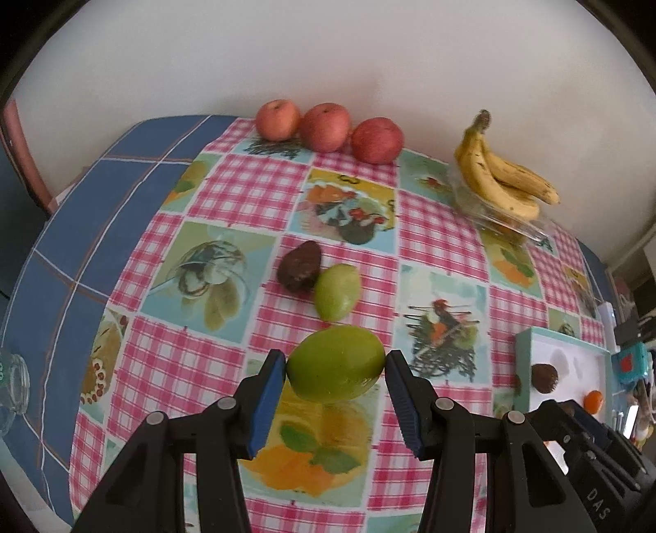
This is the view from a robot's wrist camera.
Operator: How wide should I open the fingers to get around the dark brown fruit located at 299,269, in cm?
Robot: 3.4 cm
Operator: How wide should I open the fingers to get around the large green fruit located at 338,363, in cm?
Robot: 4.7 cm
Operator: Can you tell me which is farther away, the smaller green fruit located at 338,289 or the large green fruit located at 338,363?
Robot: the smaller green fruit
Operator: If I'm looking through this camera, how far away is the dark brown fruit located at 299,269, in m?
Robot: 0.209 m
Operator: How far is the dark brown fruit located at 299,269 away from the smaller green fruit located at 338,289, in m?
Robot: 0.038 m
